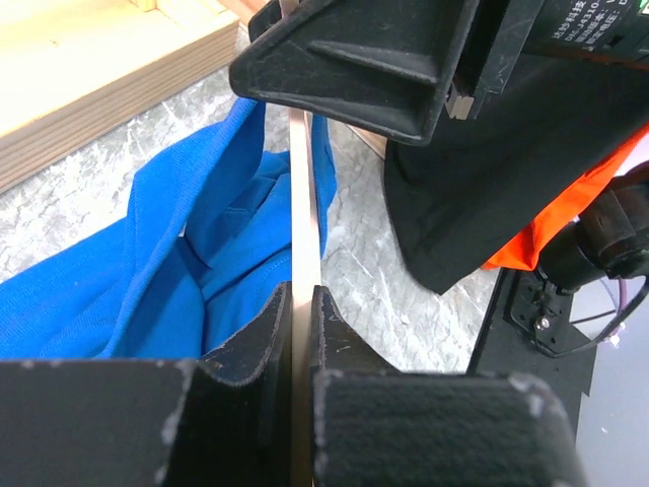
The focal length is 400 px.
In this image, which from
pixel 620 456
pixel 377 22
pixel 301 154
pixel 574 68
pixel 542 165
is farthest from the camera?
pixel 620 456

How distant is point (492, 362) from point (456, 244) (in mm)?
126

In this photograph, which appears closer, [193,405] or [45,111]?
[193,405]

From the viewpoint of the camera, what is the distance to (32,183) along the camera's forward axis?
305 millimetres

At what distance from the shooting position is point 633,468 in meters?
0.374

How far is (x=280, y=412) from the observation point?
79mm

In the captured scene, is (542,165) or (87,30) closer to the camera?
(542,165)

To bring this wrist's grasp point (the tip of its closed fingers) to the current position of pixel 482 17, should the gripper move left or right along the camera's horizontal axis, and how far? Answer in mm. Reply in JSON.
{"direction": "right", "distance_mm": 61}

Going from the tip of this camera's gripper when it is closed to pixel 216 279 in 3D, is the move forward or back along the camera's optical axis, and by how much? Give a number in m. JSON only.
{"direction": "forward", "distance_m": 0.132}

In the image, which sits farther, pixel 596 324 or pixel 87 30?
pixel 596 324

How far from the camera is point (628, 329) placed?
46.2 centimetres

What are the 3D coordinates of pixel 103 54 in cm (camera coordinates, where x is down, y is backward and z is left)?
(-18.4, -37.7, 21.0)

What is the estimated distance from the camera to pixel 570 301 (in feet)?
1.444

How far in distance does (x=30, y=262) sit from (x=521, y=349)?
0.431 meters

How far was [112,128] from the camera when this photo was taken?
13.69 inches

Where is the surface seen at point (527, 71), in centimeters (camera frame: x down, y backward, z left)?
(-12.9, -29.0, -15.1)

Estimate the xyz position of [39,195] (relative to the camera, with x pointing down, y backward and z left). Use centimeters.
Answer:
(-3.9, -30.2, 21.9)

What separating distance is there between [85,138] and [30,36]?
126mm

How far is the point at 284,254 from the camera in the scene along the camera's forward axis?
295 mm

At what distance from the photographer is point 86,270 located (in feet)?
0.939

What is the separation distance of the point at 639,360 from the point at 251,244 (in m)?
0.456

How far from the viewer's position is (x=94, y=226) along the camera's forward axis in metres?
0.306

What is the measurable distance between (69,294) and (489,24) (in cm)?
29.0

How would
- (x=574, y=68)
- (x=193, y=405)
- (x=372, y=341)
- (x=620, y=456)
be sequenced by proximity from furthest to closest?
(x=620, y=456) > (x=372, y=341) > (x=574, y=68) > (x=193, y=405)

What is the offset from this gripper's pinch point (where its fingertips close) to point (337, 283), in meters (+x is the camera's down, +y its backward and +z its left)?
(0.016, -0.208, -0.018)

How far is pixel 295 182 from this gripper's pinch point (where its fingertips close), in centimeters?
4.2

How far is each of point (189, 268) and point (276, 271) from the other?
0.198 feet
